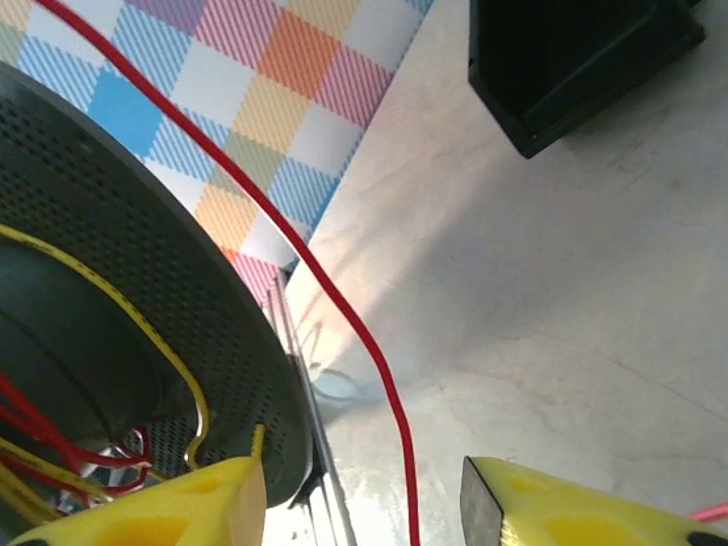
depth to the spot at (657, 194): 292 millimeters
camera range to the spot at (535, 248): 361 millimeters
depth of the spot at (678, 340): 253 millimeters
